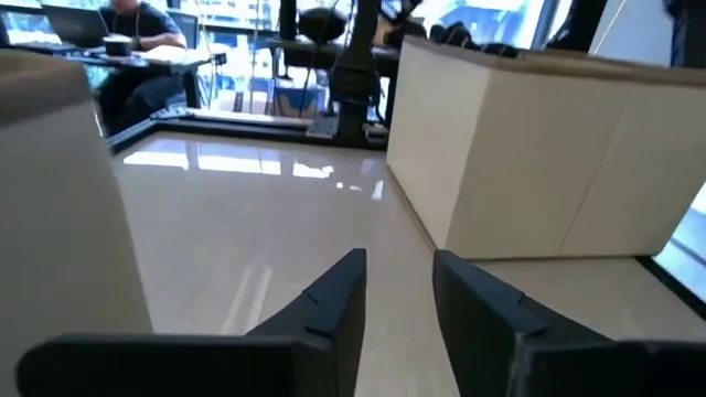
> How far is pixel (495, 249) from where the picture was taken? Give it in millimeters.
399 mm
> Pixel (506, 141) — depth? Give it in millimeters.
334 mm
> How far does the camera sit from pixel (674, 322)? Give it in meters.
0.332 m
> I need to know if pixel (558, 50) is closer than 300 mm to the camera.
no
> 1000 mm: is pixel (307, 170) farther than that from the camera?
no
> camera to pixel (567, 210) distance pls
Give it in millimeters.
382 mm
